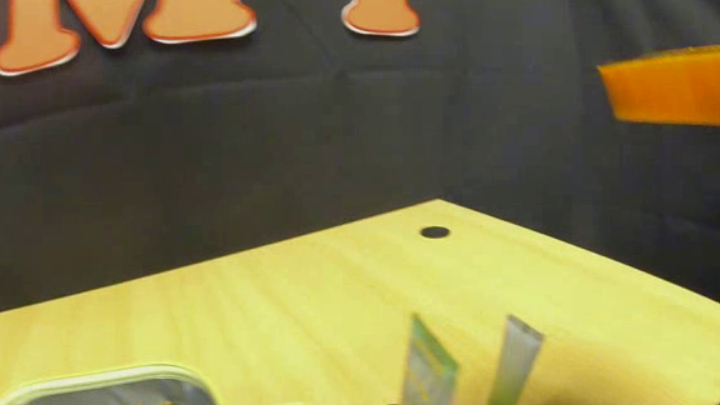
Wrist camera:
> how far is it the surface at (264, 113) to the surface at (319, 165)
14.9 centimetres
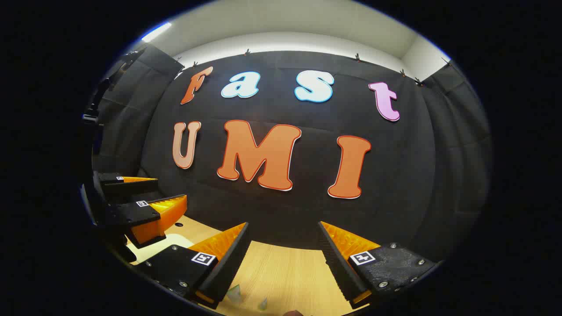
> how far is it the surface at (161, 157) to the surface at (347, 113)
115.2 centimetres
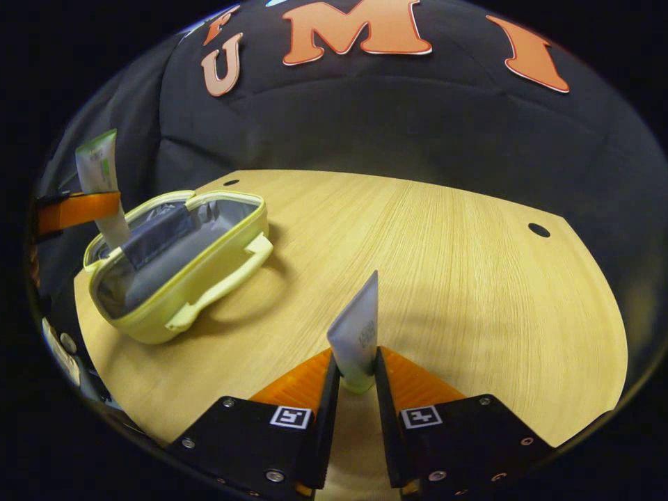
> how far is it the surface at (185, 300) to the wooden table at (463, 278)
32.1 centimetres
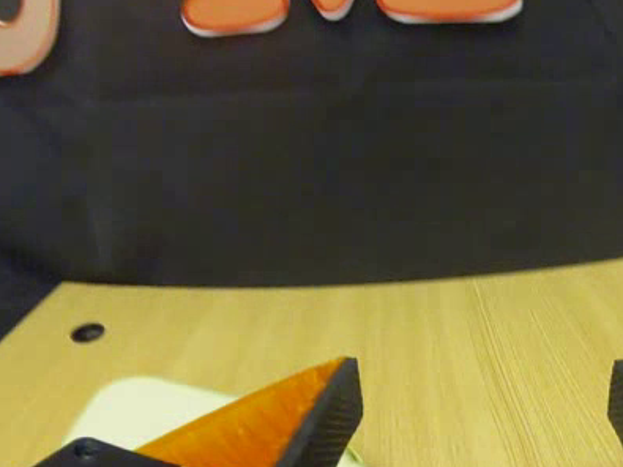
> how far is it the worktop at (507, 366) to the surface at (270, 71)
49.0 centimetres
